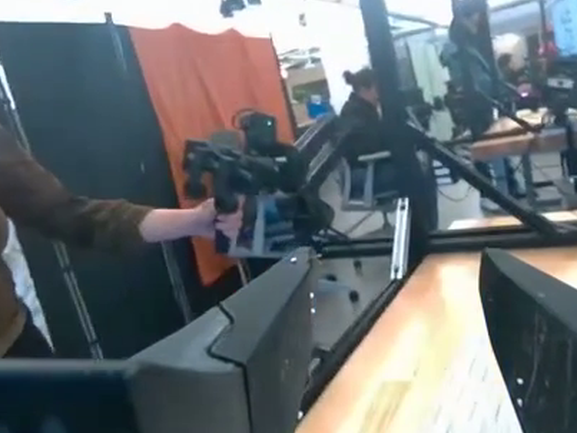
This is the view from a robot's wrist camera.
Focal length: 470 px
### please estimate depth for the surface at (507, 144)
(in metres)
1.92 m.

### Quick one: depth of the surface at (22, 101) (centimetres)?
203 cm.

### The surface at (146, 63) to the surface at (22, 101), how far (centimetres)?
65 cm.

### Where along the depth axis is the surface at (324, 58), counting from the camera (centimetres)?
414 cm.

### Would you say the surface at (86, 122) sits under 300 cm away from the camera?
Yep.

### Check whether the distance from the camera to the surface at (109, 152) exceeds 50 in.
Yep.

